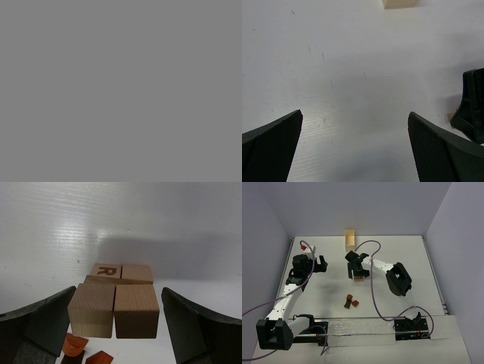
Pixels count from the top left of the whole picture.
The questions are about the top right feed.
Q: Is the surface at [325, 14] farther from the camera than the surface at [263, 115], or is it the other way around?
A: Farther: the surface at [325, 14]
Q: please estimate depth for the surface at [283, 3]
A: Somewhere near 36.7 cm.
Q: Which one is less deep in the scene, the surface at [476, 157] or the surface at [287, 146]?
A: The surface at [476, 157] is nearer the lens.
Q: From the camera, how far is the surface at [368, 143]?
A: Its depth is about 32.0 cm.
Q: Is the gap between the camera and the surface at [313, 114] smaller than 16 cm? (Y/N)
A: N
